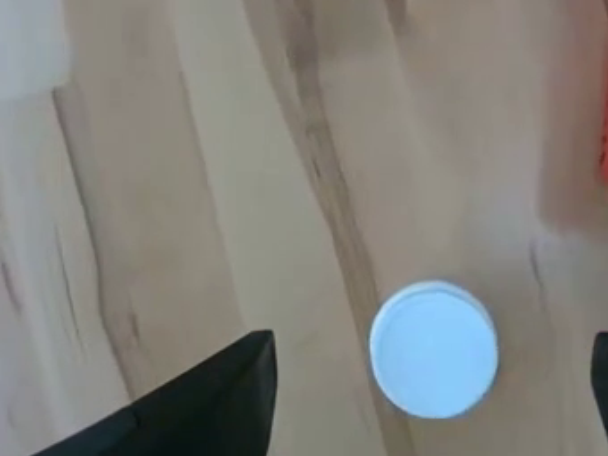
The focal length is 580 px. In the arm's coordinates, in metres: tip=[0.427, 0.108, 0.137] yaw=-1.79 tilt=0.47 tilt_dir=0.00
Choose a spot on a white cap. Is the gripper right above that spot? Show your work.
White cap: pixel (431, 353)
Going straight down, the gripper lands at: (442, 345)
Error right in the picture ≈ -0.003 m
Error up in the picture ≈ -0.003 m
Picture right, in the arm's axes = (cos(yaw), sin(yaw)) = (cos(-1.79), sin(-1.79)) = (-0.217, -0.976)
Picture up, in the arm's axes = (-sin(yaw), cos(yaw)) = (0.976, -0.217)
Move = error right × picture right + error up × picture up = -0.003 × (-0.217, -0.976) + (-0.003) × (0.976, -0.217) = (-0.002, 0.004) m
New position = tip + move = (0.427, 0.108) + (-0.002, 0.004) = (0.425, 0.112) m
Distance to move = √((-0.002)² + 0.004²) = 0.004 m
Lined up (within 0.02 m)? 0.004 < 0.02, so yes
